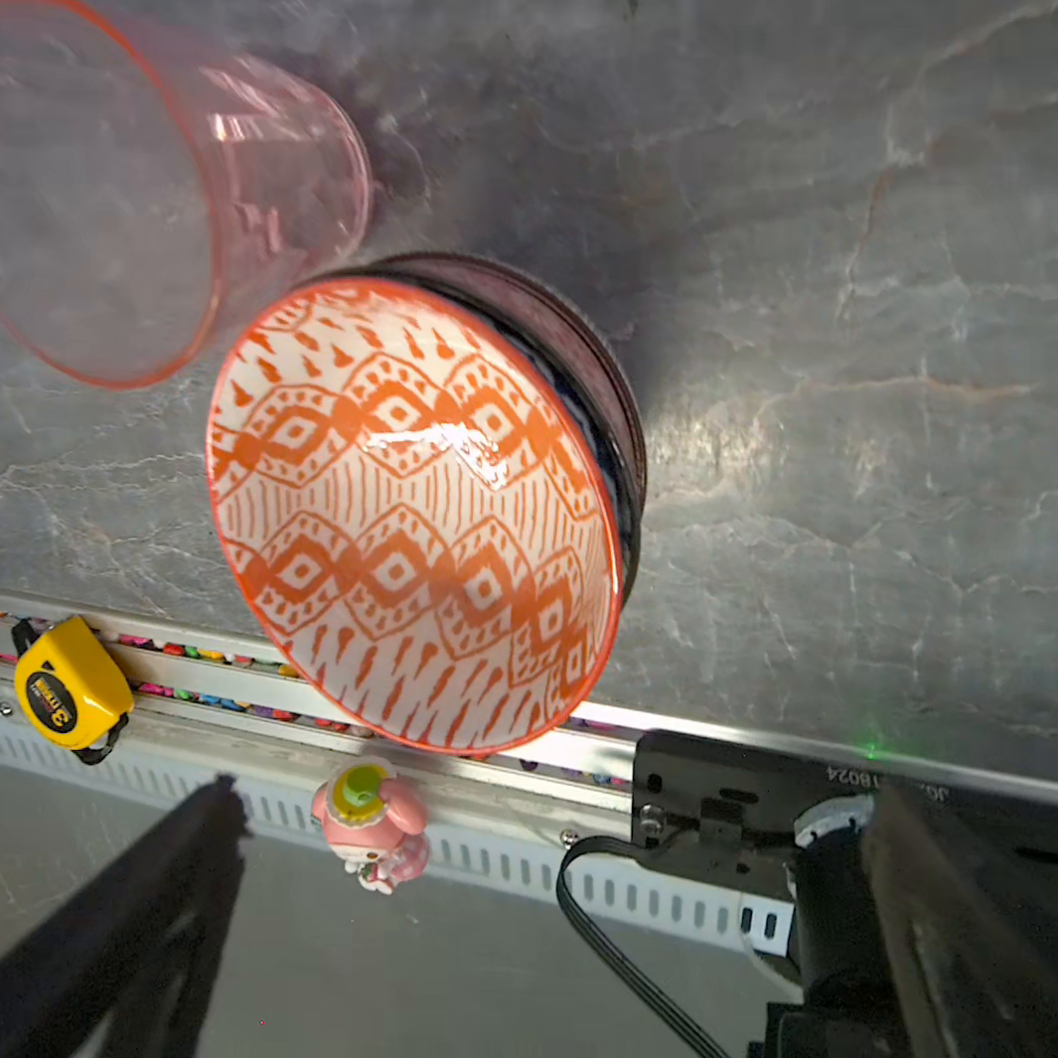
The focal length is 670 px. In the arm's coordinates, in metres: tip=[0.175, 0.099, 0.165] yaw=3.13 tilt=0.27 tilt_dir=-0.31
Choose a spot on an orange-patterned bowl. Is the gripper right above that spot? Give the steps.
Orange-patterned bowl: pixel (414, 505)
Spot straight below the gripper: (616, 572)
Gap right in the image ≈ -0.073 m
Gap up in the image ≈ -0.018 m (as if seen from straight overhead; perspective puts the point's pixel above the landing spot)
Image right, in the arm's axes = (cos(yaw), sin(yaw)) = (cos(3.13), sin(3.13)) = (-1.000, 0.012)
Image up, in the arm's axes = (-sin(yaw), cos(yaw)) = (-0.012, -1.000)
Move = gap right * image right + gap up * image up = -0.073 * (-1.000, 0.012) + (-0.018) * (-0.012, -1.000) = (0.073, 0.017) m
Goal = tip + move = (0.175, 0.099) + (0.073, 0.017) = (0.248, 0.116) m
Distance to move = sqrt(0.073^2 + 0.017^2) = 0.075 m
Lined up (within 0.02 m)? 0.075 >= 0.02, so no
